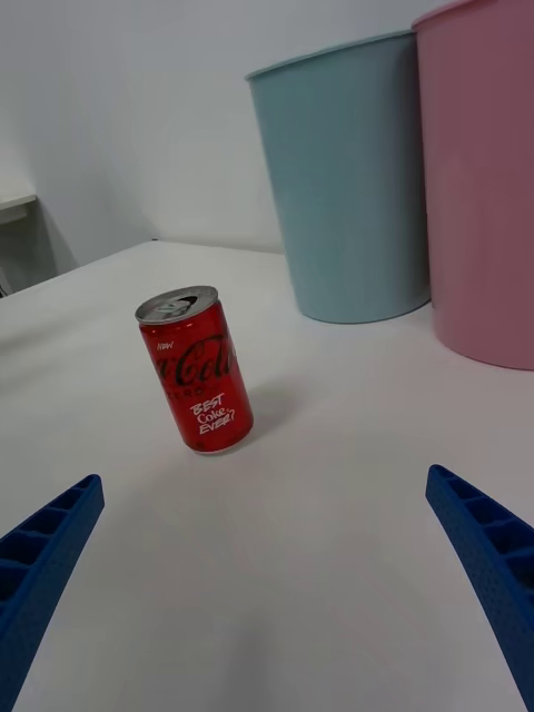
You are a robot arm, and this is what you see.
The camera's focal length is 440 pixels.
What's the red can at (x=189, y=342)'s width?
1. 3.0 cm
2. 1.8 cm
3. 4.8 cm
3. 4.8 cm
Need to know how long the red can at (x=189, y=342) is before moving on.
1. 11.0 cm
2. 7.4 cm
1. 11.0 cm
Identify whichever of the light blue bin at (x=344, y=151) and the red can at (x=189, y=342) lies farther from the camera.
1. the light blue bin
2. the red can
1. the light blue bin
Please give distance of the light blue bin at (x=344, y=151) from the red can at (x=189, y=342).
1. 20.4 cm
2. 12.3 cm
1. 20.4 cm
